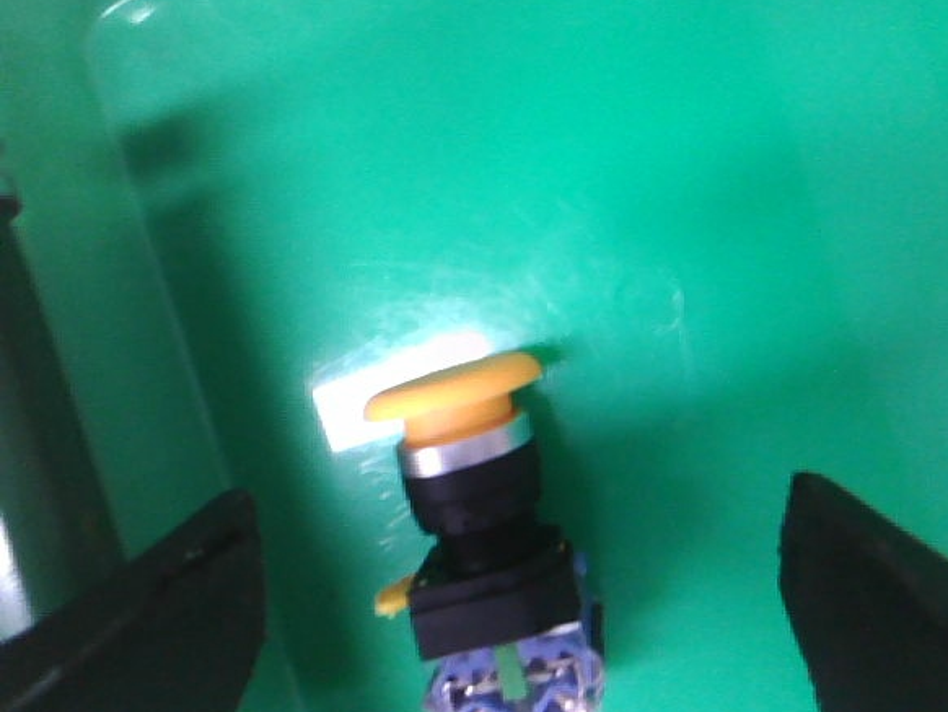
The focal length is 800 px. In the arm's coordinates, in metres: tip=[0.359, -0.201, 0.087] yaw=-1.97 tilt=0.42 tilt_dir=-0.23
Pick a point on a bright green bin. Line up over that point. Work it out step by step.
Bright green bin: at (737, 184)
Going straight down, the gripper lands at: (557, 476)
Error right in the picture: about 0.043 m
Error up in the picture: about 0.067 m
Picture right, in the arm's axes = (cos(yaw), sin(yaw)) = (cos(-1.97), sin(-1.97)) = (-0.389, -0.921)
Picture up, in the arm's axes = (-sin(yaw), cos(yaw)) = (0.921, -0.389)
Move = error right * picture right + error up * picture up = 0.043 * (-0.389, -0.921) + 0.067 * (0.921, -0.389) = (0.045, -0.066) m
Goal = tip + move = (0.359, -0.201) + (0.045, -0.066) = (0.404, -0.267) m
Length of the move = sqrt(0.045^2 + (-0.066)^2) = 0.080 m
Lined up to begin with (within 0.02 m)? 0.080 >= 0.02, so no
